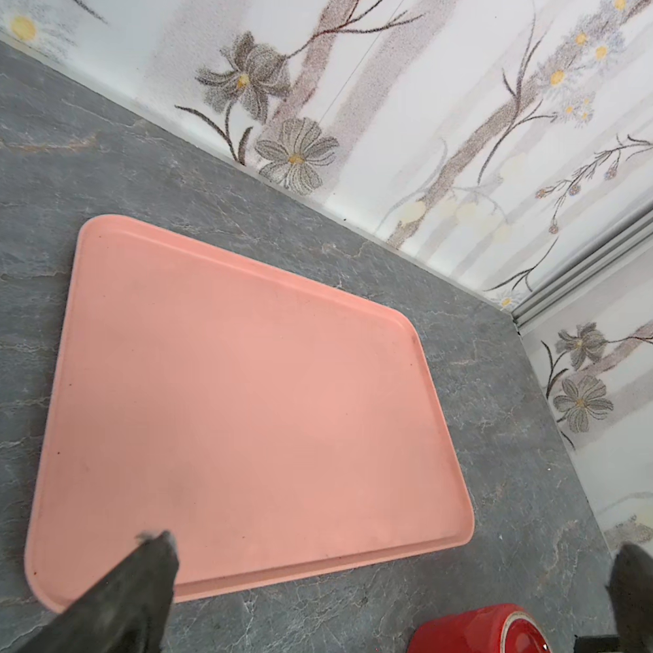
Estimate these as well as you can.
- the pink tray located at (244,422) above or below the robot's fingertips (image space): Above
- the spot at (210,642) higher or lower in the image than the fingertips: Lower
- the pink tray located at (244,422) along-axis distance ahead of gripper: 21 cm
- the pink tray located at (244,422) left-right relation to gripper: Left
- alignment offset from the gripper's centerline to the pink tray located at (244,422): Left: 11 cm, then down: 14 cm
